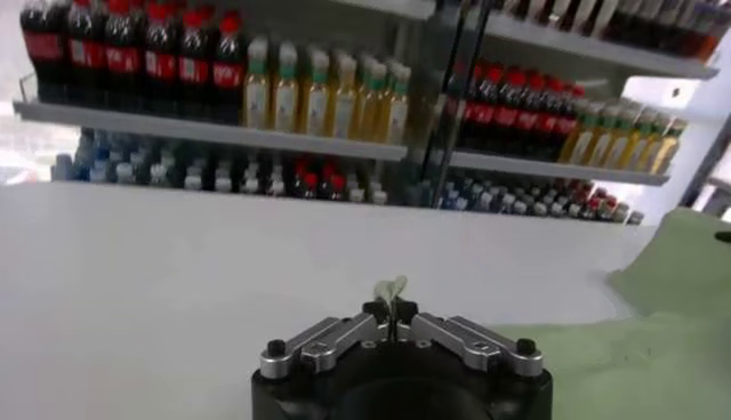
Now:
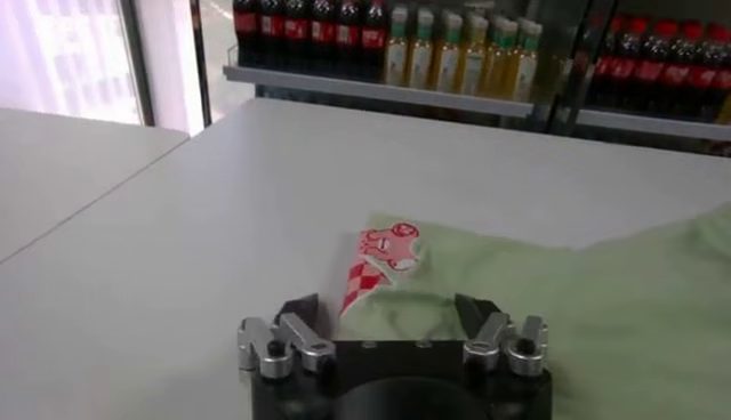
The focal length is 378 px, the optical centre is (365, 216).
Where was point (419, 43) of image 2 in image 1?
[283, 83]
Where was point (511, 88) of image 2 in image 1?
[383, 131]
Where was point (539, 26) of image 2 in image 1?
[407, 70]
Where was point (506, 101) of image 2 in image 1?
[380, 144]
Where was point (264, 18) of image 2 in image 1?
[73, 43]
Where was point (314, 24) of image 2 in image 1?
[148, 55]
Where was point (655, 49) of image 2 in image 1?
[509, 97]
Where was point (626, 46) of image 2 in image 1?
[486, 92]
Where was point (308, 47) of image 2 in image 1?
[143, 83]
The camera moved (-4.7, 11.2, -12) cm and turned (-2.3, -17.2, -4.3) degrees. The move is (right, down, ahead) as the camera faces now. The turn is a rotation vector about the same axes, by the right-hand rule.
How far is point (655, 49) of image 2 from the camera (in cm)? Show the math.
Same point in image 1: (509, 97)
Lens distortion: small
Without the rotation = (509, 97) rotated by (2.3, 17.2, 4.3) degrees = (676, 74)
Disparity in y = 74 - 49 = 25 px
Pixels from centre = 74 - 216 = -142 px
Depth = (focal length × move down - pixels from centre × move ahead) / disparity = (378 × 11.2 - (-142) × (-12)) / 25 = (4233.6 - 1704) / 25 = 2529.6 / 25 = 101.2 cm
